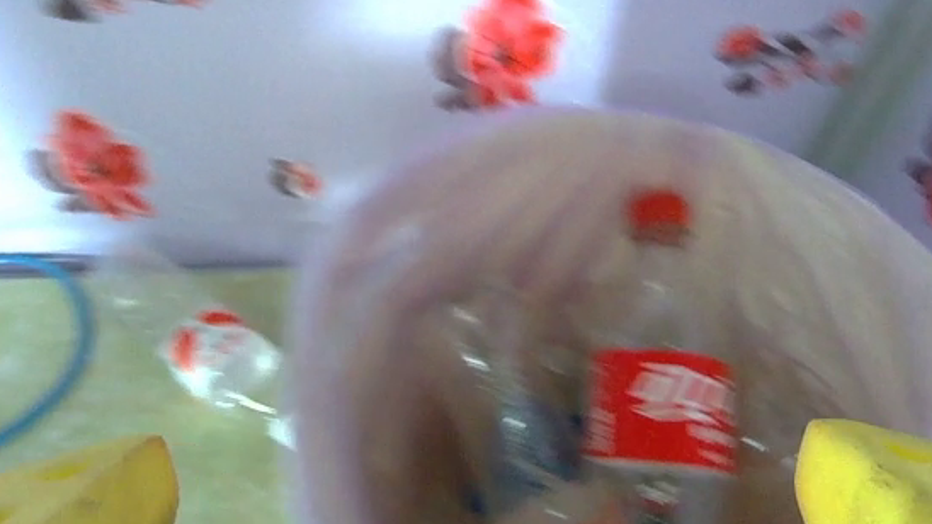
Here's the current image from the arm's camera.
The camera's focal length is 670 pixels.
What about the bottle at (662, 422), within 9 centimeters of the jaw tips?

no

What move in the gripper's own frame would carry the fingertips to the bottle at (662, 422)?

right by 7.6 centimeters; down by 12.4 centimeters; forward by 14.0 centimeters

